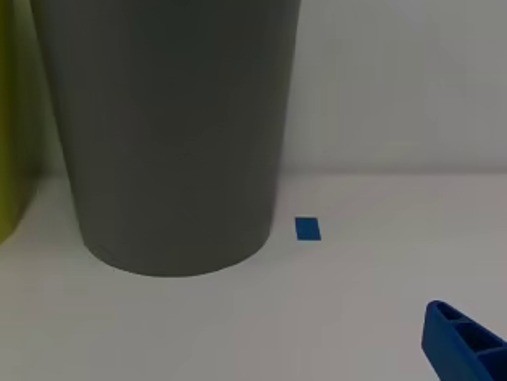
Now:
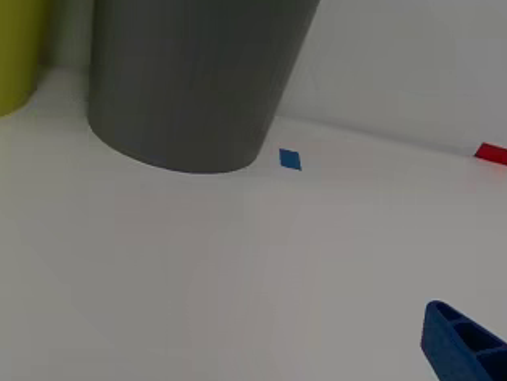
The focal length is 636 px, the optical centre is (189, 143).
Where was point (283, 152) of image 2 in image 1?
[299, 221]
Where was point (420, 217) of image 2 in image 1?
[464, 267]
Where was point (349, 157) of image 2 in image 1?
[375, 207]
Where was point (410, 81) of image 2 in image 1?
[427, 106]
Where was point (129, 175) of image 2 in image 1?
[127, 292]
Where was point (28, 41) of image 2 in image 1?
out of view
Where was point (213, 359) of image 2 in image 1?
out of view
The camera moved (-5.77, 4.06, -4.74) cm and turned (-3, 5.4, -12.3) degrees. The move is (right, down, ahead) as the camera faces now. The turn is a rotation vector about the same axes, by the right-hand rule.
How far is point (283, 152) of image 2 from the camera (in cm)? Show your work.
Same point in image 1: (299, 221)
Lens distortion: small
With the camera's turn undone = (299, 221) rotated by (3, -5.4, 12.3) degrees = (223, 202)
Shift in x = 223 - 283 = -60 px
Pixels from centre = 223 - 189 = 34 px
Depth = (focal length × move right - pixels from centre × move ahead) / shift = (636 × (-5.77) - 34 × (-4.74)) / (-60) = (-3669.72 - (-161.16)) / (-60) = -3508.56 / (-60) = 58.5 cm
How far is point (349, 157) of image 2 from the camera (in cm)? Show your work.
Same point in image 1: (375, 207)
Lens distortion: small
With the camera's turn undone = (375, 207) rotated by (3, -5.4, 12.3) degrees = (297, 203)
Shift in x = 297 - 349 = -52 px
Pixels from centre = 297 - 189 = 108 px
Depth = (focal length × move right - pixels from centre × move ahead) / shift = (636 × (-5.77) - 108 × (-4.74)) / (-52) = (-3669.72 - (-511.92)) / (-52) = -3157.8 / (-52) = 60.7 cm
